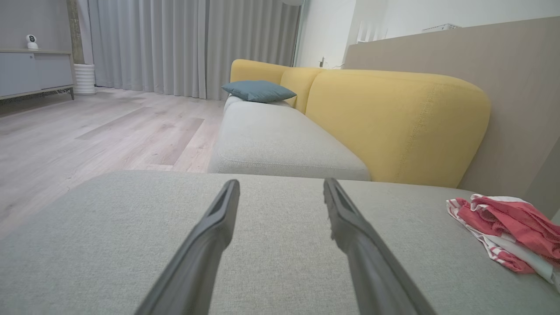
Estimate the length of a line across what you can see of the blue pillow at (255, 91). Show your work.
Physical span ≈ 56.0 cm
Edges: (227, 91), (292, 91)
Span in the image = 292 - 227 = 65 px
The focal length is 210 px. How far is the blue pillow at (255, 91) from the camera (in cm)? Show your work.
Depth = focal length * physical span / span in the image = 210 * 56.0 / 65 = 180.9 cm
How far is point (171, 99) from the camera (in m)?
3.081
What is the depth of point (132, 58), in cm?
316.8
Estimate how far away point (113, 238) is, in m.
0.272
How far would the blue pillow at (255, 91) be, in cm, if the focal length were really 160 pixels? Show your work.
Depth = focal length * physical span / span in the image = 160 * 56.0 / 65 = 137.8 cm
